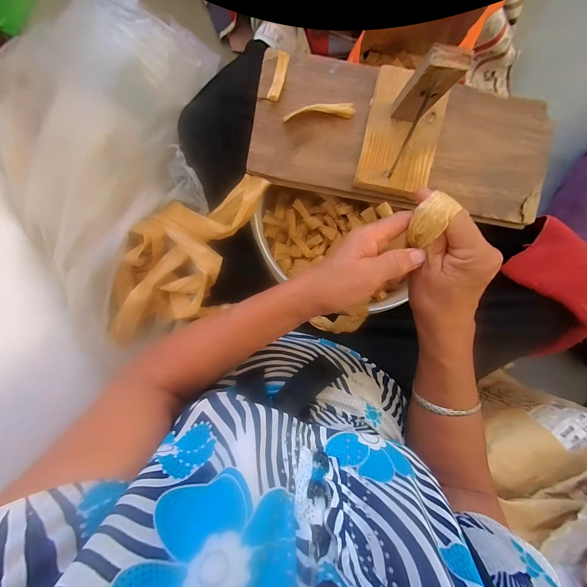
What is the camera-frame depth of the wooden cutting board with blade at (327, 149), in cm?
28.6
